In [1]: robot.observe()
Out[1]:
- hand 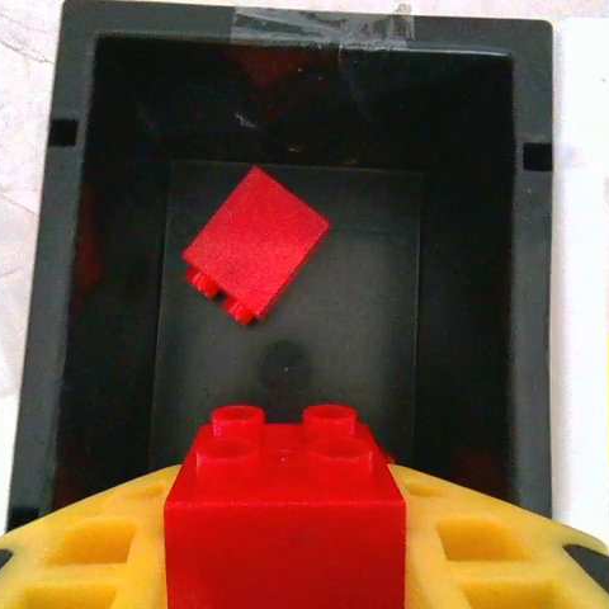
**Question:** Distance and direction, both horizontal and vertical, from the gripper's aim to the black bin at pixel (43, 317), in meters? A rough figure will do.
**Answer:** 0.05 m to the left, 0.02 m up

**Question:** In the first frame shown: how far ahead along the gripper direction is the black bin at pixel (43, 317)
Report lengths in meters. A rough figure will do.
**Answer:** 0.03 m

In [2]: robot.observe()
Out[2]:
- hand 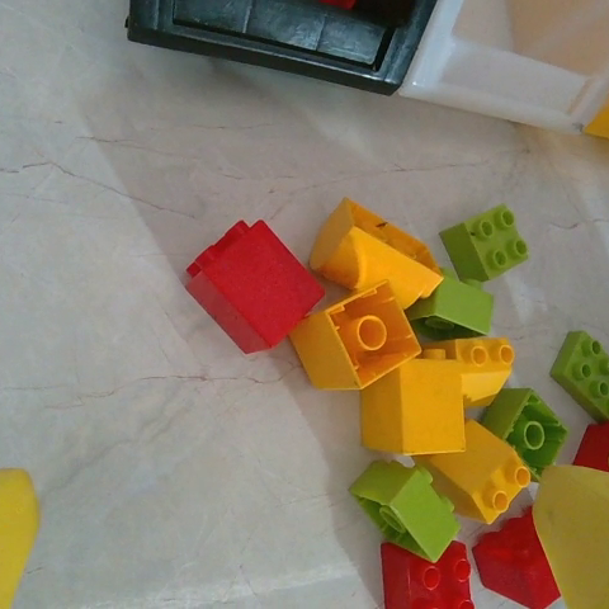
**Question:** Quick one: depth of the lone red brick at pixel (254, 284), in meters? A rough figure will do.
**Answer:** 0.18 m

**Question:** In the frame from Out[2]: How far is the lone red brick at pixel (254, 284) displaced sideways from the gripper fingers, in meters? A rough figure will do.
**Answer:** 0.01 m to the left

